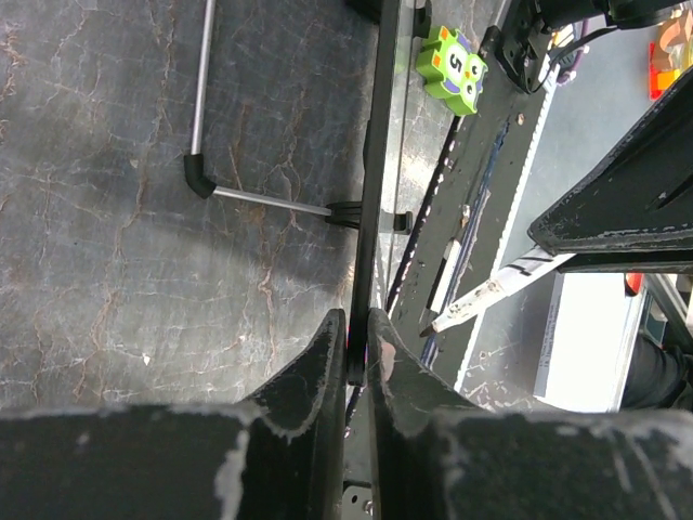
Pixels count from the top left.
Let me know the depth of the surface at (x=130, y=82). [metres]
Its depth is about 0.244 metres.
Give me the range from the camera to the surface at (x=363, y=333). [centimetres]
11.9 centimetres, roughly.
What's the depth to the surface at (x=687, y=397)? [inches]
37.6 inches from the camera.
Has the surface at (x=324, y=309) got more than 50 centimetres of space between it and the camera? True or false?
False
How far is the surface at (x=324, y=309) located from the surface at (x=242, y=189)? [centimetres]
Somewhere around 10.4 centimetres.
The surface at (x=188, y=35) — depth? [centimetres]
Close to 26.2 centimetres.
